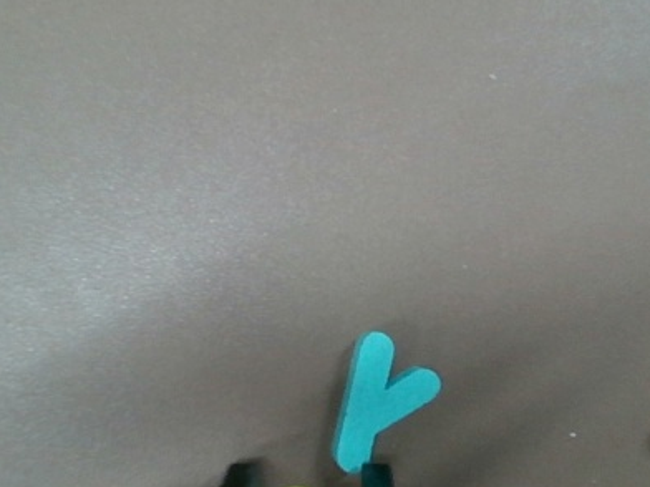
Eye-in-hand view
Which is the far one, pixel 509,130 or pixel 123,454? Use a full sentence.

Comparing pixel 509,130 with pixel 123,454, the object at greater depth is pixel 509,130.

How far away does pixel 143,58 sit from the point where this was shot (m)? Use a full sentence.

Along the camera's viewing axis, pixel 143,58 is 0.166 m out.

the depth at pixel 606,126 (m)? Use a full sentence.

From the viewpoint of this photo, pixel 606,126 is 0.183 m away.

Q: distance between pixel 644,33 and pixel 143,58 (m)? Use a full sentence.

Pixel 143,58 lies at a distance from pixel 644,33 of about 0.144 m.

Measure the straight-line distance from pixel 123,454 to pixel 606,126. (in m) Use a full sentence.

A straight line from pixel 123,454 to pixel 606,126 would be 0.157 m long.

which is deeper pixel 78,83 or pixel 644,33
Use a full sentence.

Between pixel 78,83 and pixel 644,33, the greater distance from the camera belongs to pixel 644,33.

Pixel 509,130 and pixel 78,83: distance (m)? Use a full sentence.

The distance separating pixel 509,130 and pixel 78,83 is roughly 0.114 m.

